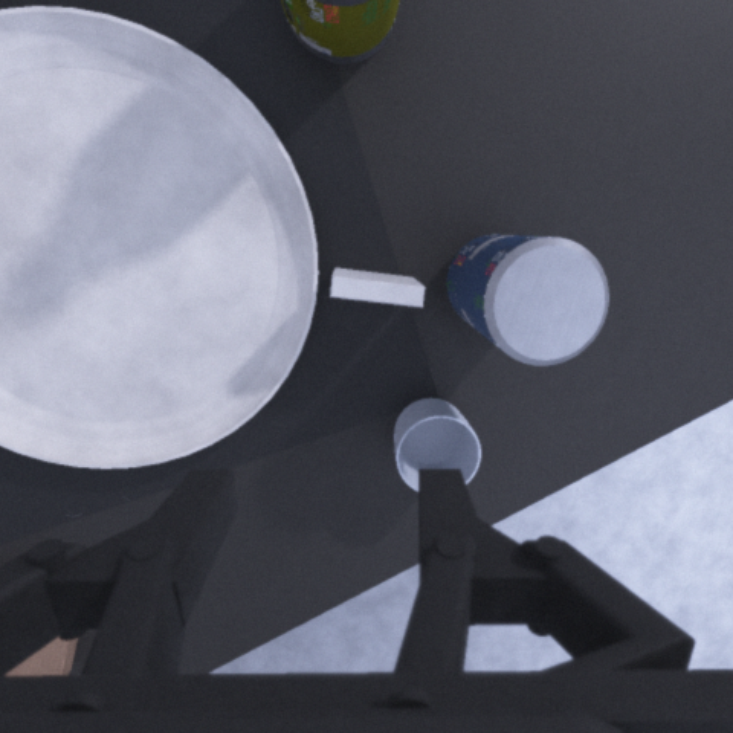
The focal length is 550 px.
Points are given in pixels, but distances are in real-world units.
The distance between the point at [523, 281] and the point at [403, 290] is 8 cm.
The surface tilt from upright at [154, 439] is 66 deg.
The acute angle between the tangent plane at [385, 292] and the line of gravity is 89 deg.
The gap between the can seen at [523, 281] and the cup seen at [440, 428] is 6 cm.
